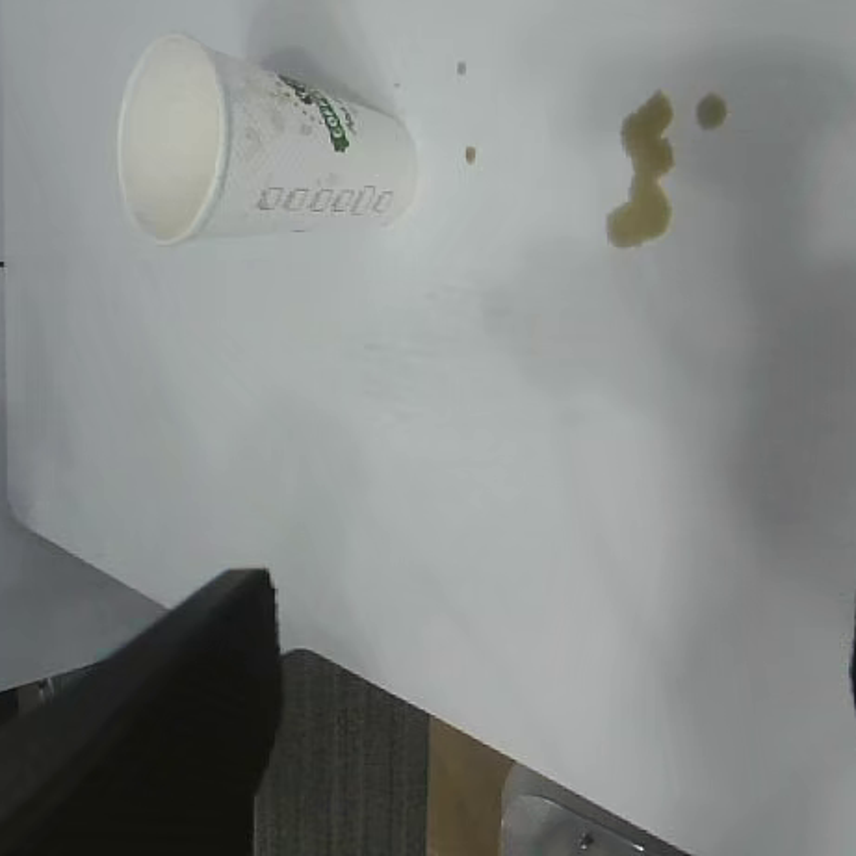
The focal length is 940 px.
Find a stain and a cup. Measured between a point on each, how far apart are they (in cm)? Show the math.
Stain: pixel (639, 220), depth ≈ 38.6 cm
Cup: pixel (231, 145), depth ≈ 37.5 cm
Gap across the image ≈ 16.5 cm
Depth gap = 38.6 - 37.5 = 1.1 cm
Total distance = √(gap across the image² + depth gap²) = √(16.5² + 1.1²) = 16.5 cm
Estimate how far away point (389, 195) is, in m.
0.46
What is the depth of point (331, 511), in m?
0.53
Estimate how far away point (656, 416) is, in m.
0.39
